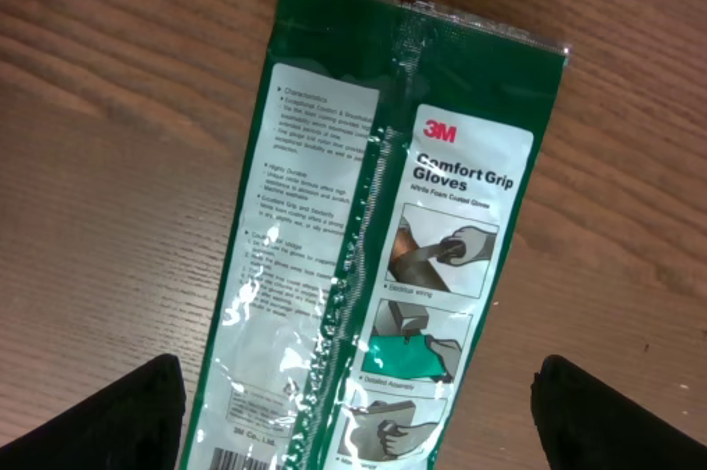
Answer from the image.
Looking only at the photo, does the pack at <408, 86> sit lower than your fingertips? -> no
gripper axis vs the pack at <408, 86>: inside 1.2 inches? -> no
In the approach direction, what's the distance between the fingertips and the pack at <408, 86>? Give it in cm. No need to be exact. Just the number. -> 15
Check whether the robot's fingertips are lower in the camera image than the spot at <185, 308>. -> yes
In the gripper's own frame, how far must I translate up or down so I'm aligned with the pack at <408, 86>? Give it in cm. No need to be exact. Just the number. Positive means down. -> -4
